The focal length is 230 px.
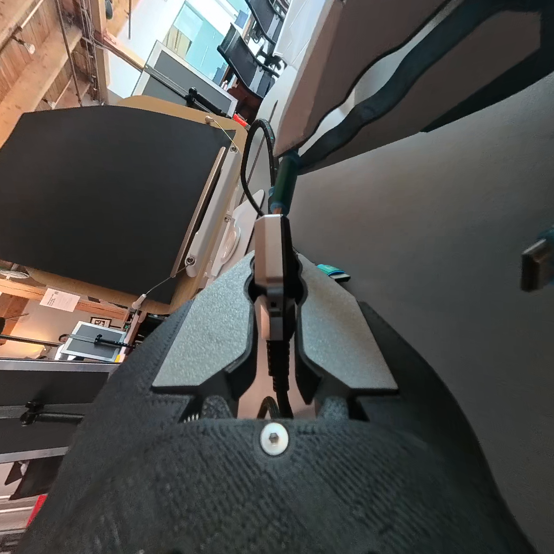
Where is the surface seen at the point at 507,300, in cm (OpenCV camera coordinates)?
(11.1, 1.1, 11.2)

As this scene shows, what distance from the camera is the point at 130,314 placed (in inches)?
113.85

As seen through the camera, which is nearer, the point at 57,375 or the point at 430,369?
the point at 430,369

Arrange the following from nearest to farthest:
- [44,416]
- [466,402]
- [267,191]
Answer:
[466,402], [267,191], [44,416]

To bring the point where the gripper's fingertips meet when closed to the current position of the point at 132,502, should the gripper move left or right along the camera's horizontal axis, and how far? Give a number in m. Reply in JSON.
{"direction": "left", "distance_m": 0.026}

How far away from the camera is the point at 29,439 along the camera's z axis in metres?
0.56

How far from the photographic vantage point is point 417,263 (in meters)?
0.15

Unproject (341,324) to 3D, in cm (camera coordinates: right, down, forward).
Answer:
(2.3, 1.7, 8.4)

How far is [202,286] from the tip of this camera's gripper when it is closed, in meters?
0.46

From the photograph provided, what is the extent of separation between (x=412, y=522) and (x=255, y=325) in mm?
60

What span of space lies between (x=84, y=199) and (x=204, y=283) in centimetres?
28.5

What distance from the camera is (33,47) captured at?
3460 mm

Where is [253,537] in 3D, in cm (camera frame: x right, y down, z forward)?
(-0.4, 4.3, 3.8)

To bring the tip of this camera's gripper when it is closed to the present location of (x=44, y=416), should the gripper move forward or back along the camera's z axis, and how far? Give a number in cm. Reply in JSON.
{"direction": "forward", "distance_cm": 39.8}

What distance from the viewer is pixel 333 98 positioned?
0.10 meters

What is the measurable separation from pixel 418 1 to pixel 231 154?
0.32m

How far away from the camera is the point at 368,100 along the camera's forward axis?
0.360 ft

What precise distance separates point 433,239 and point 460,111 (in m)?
0.07

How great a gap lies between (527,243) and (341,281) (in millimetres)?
112

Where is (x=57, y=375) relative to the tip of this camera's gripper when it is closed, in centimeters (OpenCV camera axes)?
(-55.2, 26.3, 43.3)

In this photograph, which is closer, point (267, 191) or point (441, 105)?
point (441, 105)

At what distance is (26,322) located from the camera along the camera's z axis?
494.1cm

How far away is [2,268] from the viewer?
4301 mm

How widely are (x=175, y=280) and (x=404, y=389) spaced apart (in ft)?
0.97

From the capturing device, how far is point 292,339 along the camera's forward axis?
0.755 feet

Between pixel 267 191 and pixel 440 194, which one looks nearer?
pixel 440 194

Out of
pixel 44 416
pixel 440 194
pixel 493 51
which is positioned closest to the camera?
pixel 493 51
